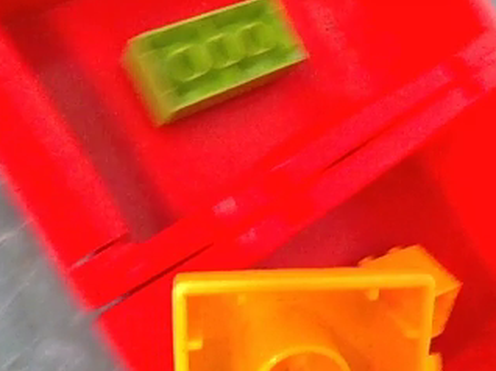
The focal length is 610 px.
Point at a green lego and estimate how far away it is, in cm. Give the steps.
Pixel: (192, 64)
Edges: (136, 86), (289, 23)
Apparent span = √((289 − 136)² + (86 − 23)²) = 165 px
True span ≈ 6.9 cm
Depth = focal length × true span ÷ apparent span = 610 × 6.9 ÷ 165 = 25.5 cm
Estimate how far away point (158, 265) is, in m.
0.18
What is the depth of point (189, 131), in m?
0.25
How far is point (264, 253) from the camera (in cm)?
17.2
